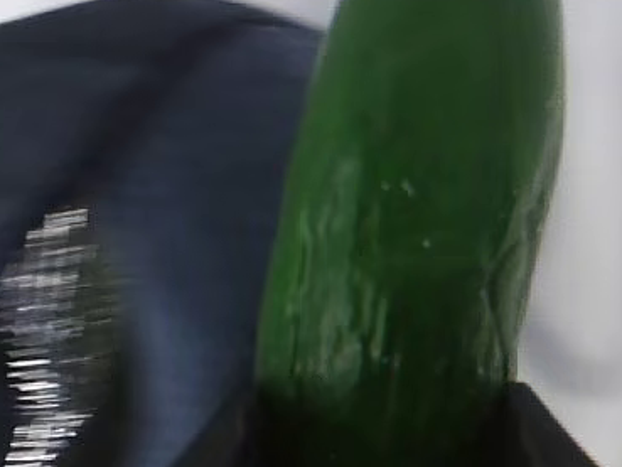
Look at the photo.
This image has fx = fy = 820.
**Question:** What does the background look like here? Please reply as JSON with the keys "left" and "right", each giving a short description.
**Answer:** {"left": "blurry dark navy", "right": "pale white or light grey"}

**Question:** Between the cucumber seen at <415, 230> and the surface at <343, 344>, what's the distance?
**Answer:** Approx. 16 millimetres.

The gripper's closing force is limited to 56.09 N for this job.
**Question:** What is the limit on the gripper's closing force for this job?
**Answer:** 56.09 N

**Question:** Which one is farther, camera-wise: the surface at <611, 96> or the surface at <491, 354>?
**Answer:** The surface at <611, 96>.

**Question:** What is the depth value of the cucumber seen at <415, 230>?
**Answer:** Approx. 97 millimetres.

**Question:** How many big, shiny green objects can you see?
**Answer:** One

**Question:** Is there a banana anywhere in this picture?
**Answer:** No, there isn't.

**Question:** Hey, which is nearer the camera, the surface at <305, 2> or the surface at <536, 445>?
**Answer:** The surface at <536, 445>.

